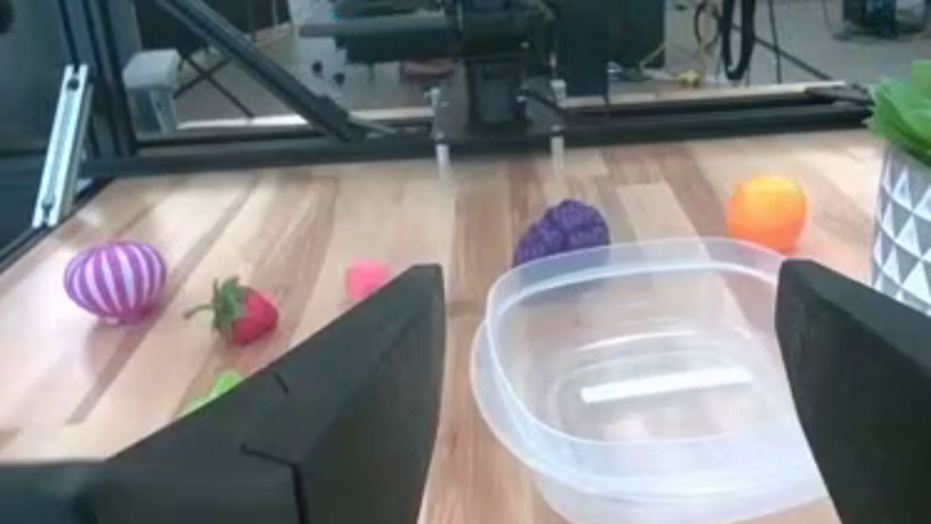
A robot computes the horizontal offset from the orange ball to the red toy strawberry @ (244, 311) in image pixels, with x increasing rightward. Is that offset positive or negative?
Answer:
Negative
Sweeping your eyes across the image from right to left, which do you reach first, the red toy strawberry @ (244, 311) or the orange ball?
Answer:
The orange ball
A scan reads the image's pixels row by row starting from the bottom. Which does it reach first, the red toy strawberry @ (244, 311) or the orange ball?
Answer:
The red toy strawberry
